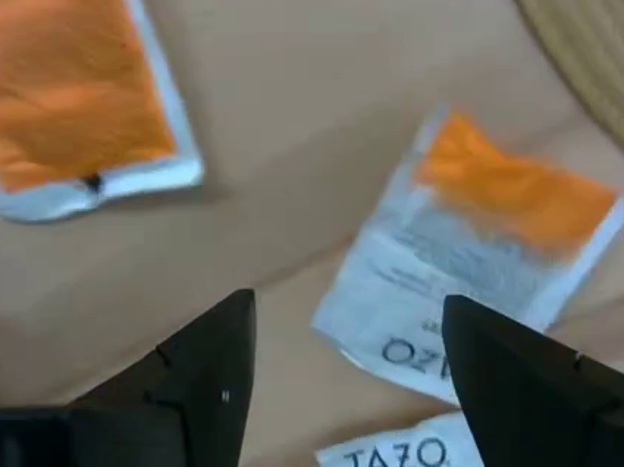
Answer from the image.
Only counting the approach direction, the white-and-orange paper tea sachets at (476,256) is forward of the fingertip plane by 0.030 meters.
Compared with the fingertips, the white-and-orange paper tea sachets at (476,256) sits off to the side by 0.037 meters right.
